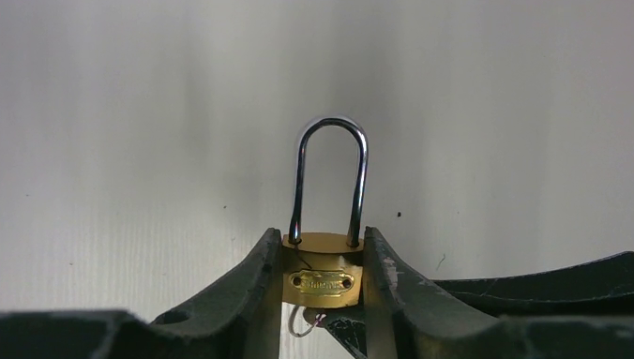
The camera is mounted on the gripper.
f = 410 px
- The surface at (214, 310) closer than 15 centimeters to the lens? Return a boolean.
- true
- What's the depth of the surface at (276, 198) in this frame in cm? A rough figure will do.
- roughly 31 centimeters
- 6 centimeters: is the surface at (400, 291) farther than that from the camera? Return a boolean.
- true
- What is the true 3D distance from the surface at (431, 298) to the surface at (286, 216) in cm? A rough figure will do.
- roughly 24 centimeters
- Now determine: the surface at (431, 298) or the surface at (192, 265), which is farther from the camera?
- the surface at (192, 265)
